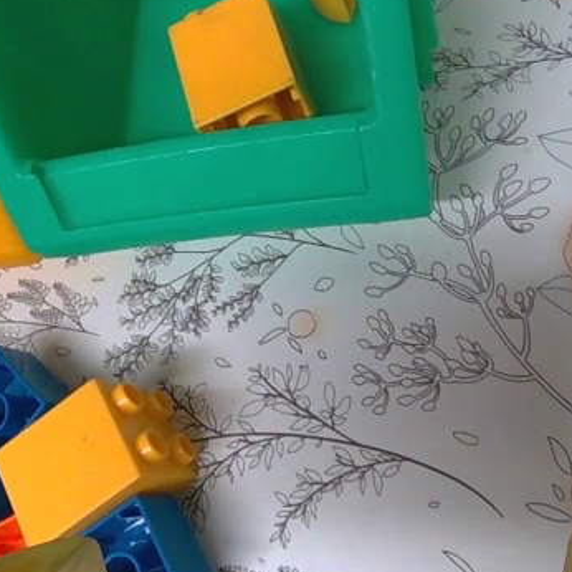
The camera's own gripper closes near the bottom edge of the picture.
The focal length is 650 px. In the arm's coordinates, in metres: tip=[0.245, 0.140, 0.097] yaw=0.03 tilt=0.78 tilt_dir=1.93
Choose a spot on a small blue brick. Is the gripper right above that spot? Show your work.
Small blue brick: at (159, 571)
Spot straight below the gripper: (433, 538)
Offset right in the image ≈ -0.069 m
Offset up in the image ≈ -0.006 m
Image right, in the arm's axes = (cos(yaw), sin(yaw)) = (cos(0.03), sin(0.03)) = (1.000, 0.030)
Image up, in the arm's axes = (-sin(yaw), cos(yaw)) = (-0.030, 1.000)
Move = offset right * image right + offset up * image up = -0.069 * (1.000, 0.030) + (-0.006) * (-0.030, 1.000) = (-0.069, -0.008) m
Goal = tip + move = (0.245, 0.140) + (-0.069, -0.008) = (0.176, 0.132) m
Distance to move = sqrt((-0.069)^2 + (-0.008)^2) = 0.069 m
Lined up (within 0.02 m)? 0.069 >= 0.02, so no
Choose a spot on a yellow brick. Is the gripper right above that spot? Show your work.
Yellow brick: at (108, 447)
Spot straight below the gripper: (433, 538)
Offset right in the image ≈ -0.079 m
Offset up in the image ≈ 0.025 m
Image right, in the arm's axes = (cos(yaw), sin(yaw)) = (cos(0.03), sin(0.03)) = (1.000, 0.030)
Image up, in the arm's axes = (-sin(yaw), cos(yaw)) = (-0.030, 1.000)
Move = offset right * image right + offset up * image up = -0.079 * (1.000, 0.030) + 0.025 * (-0.030, 1.000) = (-0.080, 0.023) m
Goal = tip + move = (0.245, 0.140) + (-0.080, 0.023) = (0.165, 0.163) m
Distance to move = sqrt((-0.080)^2 + 0.023^2) = 0.083 m
Lined up (within 0.02 m)? 0.083 >= 0.02, so no
